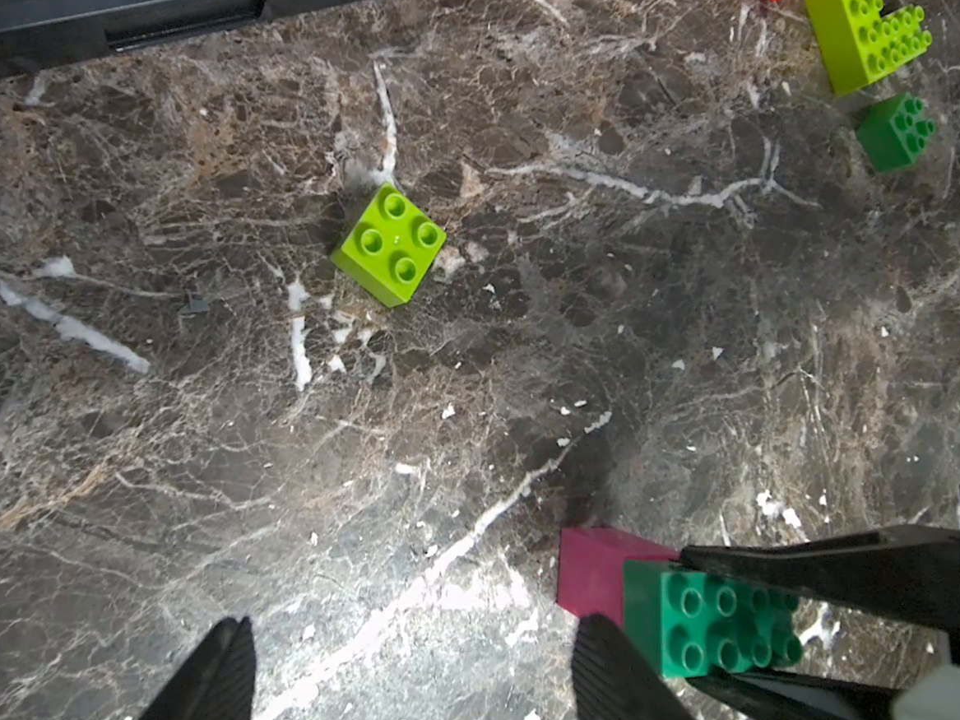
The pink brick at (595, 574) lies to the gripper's right.
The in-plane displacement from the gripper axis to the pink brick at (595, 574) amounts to 78 millimeters to the right and 99 millimeters down.
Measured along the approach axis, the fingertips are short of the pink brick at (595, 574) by 96 millimeters.
